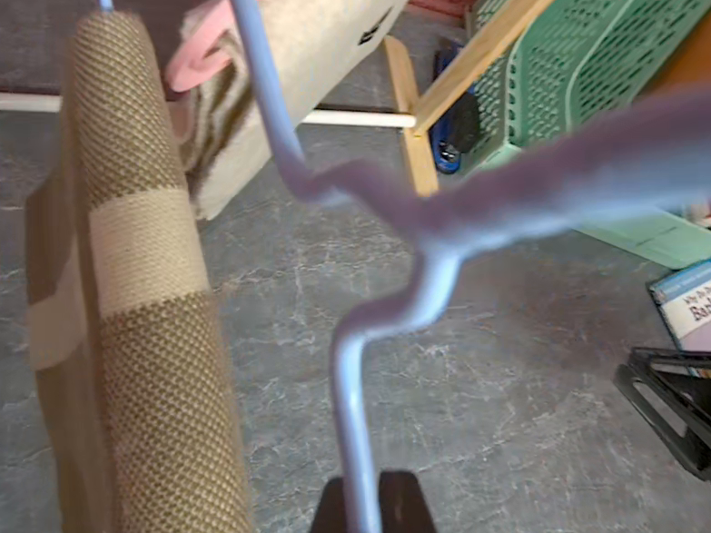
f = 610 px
What depth does the camera see pixel column 44, row 461 at? Use centimetres.
45.4cm
Of the two, pixel column 481, row 349 and pixel column 703, row 263, which is closest to the camera?
pixel column 481, row 349
Between pixel column 44, row 461 and pixel column 608, row 353, how far is it? Use centimetres.
54.7cm
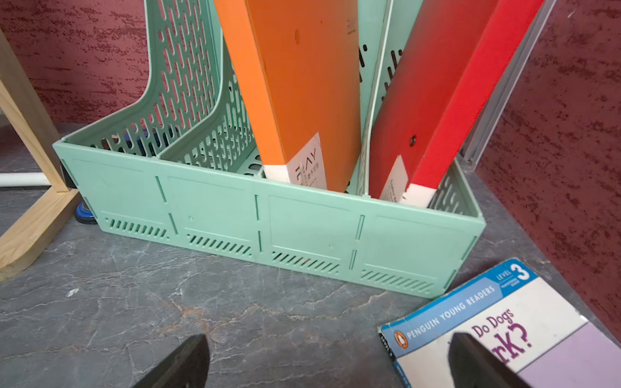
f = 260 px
What depth does the camera see the red folder at column 439, row 98 at? Use centimetres.
15.9cm
Of the two, pixel column 38, row 186 and the green file organizer at column 220, row 213, which is closest to the camera?
the green file organizer at column 220, row 213
Between pixel column 383, row 210 and pixel column 548, row 286, how far is it? Use centimetres.
16.4cm
